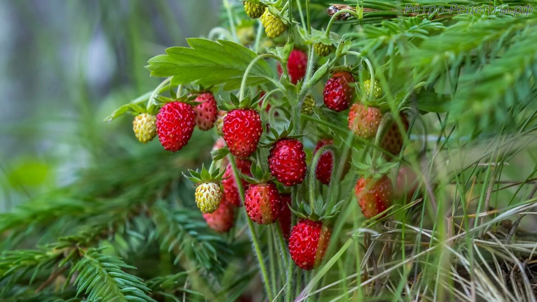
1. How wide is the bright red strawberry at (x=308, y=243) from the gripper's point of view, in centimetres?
1.1
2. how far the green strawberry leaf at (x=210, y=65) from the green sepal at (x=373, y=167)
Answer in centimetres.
5.8
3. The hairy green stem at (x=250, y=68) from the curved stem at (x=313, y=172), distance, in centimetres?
3.5
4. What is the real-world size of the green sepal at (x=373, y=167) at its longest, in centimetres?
1.2
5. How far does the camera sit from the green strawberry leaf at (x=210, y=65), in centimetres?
19.5
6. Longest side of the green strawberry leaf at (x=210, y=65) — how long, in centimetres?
3.7
